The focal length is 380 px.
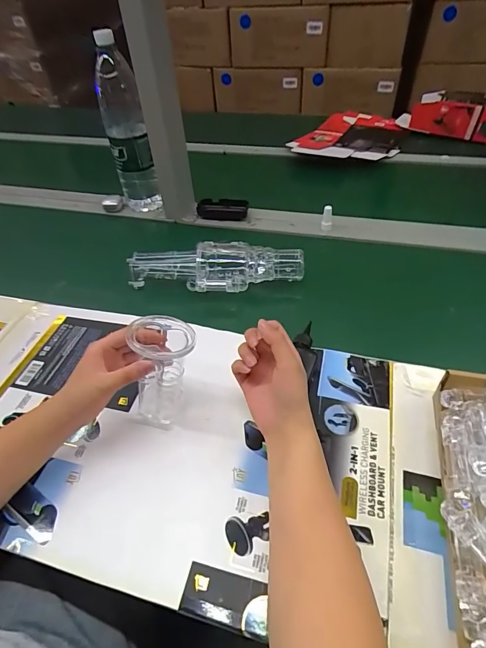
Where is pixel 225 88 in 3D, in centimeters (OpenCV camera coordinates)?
(-9.0, -122.7, 198.8)

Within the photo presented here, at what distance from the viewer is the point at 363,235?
2.507 feet

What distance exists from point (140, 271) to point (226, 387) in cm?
28.9

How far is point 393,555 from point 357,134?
110.8 centimetres

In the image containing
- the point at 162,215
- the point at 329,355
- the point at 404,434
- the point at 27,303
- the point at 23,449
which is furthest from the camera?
the point at 162,215

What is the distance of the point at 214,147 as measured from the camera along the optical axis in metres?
1.125

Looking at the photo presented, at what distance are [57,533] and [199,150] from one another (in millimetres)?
1068

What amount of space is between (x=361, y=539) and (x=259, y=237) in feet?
1.887

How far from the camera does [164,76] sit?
68.6 cm

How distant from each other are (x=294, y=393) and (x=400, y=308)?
415 millimetres

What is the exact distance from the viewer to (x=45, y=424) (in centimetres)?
40.5

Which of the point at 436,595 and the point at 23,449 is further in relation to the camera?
the point at 23,449

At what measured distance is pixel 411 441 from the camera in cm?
44.6

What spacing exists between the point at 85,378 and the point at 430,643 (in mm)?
394

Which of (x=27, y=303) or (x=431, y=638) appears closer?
(x=431, y=638)

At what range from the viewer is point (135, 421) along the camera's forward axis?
48.1 centimetres

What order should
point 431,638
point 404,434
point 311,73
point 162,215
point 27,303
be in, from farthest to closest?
point 311,73 → point 162,215 → point 27,303 → point 404,434 → point 431,638

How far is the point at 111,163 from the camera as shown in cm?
121.3

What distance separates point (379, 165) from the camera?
1.006 m

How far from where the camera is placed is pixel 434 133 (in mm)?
1058

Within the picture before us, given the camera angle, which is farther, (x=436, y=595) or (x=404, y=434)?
(x=404, y=434)

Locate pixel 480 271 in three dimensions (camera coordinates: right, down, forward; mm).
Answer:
(413, -91, 665)

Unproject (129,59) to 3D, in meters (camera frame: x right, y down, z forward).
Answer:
(-0.205, -0.481, 0.693)
